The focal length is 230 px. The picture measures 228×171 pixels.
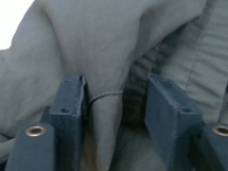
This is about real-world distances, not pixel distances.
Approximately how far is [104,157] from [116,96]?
25 mm

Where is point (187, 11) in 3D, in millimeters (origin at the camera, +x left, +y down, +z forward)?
(-38, -39, 125)

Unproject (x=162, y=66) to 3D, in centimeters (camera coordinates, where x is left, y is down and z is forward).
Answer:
(-2.7, -1.1, 13.0)

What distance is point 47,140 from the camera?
0.064 metres

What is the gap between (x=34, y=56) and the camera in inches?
4.67

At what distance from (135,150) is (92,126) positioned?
0.031 m

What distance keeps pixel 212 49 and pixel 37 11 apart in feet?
0.345

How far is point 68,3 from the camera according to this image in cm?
12.1

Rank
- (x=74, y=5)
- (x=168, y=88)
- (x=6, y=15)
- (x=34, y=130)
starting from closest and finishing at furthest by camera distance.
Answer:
1. (x=34, y=130)
2. (x=168, y=88)
3. (x=74, y=5)
4. (x=6, y=15)

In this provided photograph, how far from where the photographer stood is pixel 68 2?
0.398ft

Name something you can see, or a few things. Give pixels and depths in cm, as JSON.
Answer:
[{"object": "cloth", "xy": [121, 12], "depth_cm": 10.9}]

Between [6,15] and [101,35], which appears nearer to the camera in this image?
[101,35]

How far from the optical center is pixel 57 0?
12.5cm

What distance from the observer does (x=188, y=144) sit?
7.8 cm

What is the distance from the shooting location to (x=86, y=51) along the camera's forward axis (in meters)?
0.108

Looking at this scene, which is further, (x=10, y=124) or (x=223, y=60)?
(x=223, y=60)

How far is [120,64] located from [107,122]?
0.086ft

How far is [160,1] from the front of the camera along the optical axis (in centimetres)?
11.7
